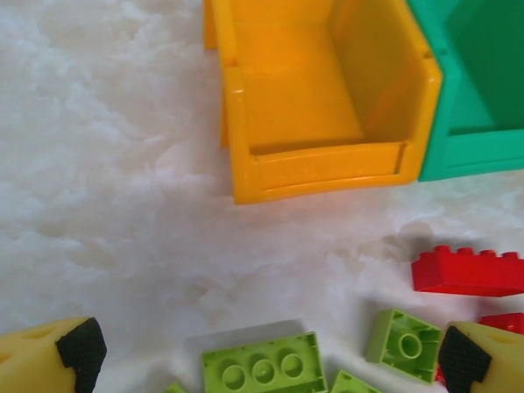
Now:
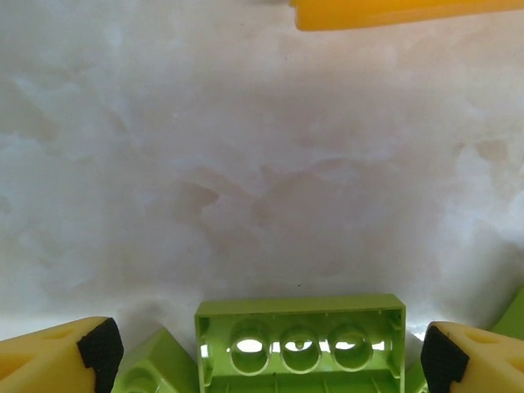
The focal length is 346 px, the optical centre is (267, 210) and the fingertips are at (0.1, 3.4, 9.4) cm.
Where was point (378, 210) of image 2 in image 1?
[293, 288]
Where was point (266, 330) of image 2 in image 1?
[242, 361]
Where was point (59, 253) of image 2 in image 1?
[112, 335]
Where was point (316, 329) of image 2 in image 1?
[270, 354]
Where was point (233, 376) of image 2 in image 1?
out of view
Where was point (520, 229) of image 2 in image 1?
[367, 290]
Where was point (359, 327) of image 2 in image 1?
[293, 349]
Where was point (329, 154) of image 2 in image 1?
[263, 263]
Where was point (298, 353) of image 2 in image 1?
[262, 374]
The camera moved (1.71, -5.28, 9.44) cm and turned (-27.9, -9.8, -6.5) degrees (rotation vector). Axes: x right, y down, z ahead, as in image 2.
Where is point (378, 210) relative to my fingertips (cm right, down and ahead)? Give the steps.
In image 1: (293, 288)
Lens distortion: small
Without the rotation = (293, 288) rotated by (27.9, 9.8, 6.5) degrees = (356, 122)
Parallax in y = 122 - 210 = -88 px
Pixels from centre = 122 - 210 = -88 px
Depth = (focal length * move down - pixels from centre * move ahead) / parallax = (346 * (-5.28) - (-88) * 9.44) / (-88) = (-1826.88 - (-830.72)) / (-88) = -996.16 / (-88) = 11.3 cm
Right of the camera = (x - centre x) * depth / focal length = (378 - 267) * 11.3 / 346 = 3.6 cm
Down from the camera = (y - centre y) * depth / focal length = (210 - 210) * 11.3 / 346 = 0.0 cm
From the fingertips = (right, down, depth) - fingertips = (3.6, 0.0, 11.3) - (0.1, 3.4, 9.4) = (3.5, -3.4, 1.9) cm
Between the fingers? no
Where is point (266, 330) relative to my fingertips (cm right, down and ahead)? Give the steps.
In image 1: (242, 361)
Lens distortion: small
Without the rotation = (242, 361) rotated by (27.9, 9.8, 6.5) degrees = (296, 184)
Parallax in y = 184 - 330 = -146 px
Pixels from centre = 184 - 210 = -26 px
Depth = (focal length * move down - pixels from centre * move ahead) / parallax = (346 * (-5.28) - (-26) * 9.44) / (-146) = (-1826.88 - (-245.44)) / (-146) = -1581.44 / (-146) = 10.8 cm
Right of the camera = (x - centre x) * depth / focal length = (266 - 267) * 10.8 / 346 = 0.0 cm
Down from the camera = (y - centre y) * depth / focal length = (330 - 210) * 10.8 / 346 = 3.7 cm
From the fingertips = (right, down, depth) - fingertips = (0.0, 3.7, 10.8) - (0.1, 3.4, 9.4) = (-0.1, 0.3, 1.4) cm
Between the fingers? maybe
